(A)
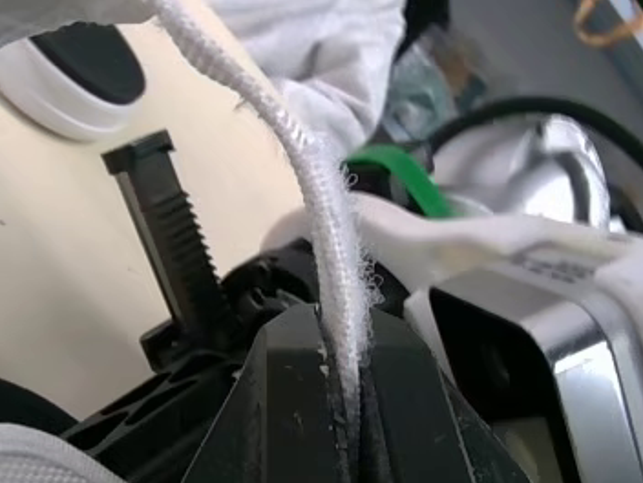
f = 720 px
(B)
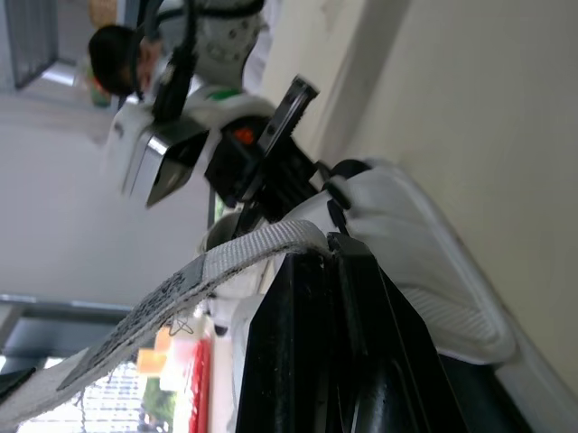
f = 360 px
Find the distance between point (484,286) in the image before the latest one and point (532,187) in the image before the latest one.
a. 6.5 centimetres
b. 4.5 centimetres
a
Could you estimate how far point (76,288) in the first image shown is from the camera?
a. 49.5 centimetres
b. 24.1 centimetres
b
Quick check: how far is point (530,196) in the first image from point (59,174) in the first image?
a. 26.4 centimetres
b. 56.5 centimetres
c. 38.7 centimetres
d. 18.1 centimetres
d
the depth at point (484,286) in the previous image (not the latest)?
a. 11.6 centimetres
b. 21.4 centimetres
a
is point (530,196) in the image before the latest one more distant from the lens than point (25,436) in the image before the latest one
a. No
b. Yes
b
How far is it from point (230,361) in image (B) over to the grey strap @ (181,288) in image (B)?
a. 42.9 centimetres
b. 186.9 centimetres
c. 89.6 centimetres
a
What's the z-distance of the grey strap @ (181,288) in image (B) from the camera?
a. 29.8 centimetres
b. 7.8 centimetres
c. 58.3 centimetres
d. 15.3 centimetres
b
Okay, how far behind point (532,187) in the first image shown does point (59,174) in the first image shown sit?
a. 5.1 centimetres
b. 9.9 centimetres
b
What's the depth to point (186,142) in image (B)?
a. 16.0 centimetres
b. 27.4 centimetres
a
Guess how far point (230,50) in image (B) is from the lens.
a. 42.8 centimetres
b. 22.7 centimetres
b
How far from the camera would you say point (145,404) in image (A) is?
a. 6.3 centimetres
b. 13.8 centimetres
b
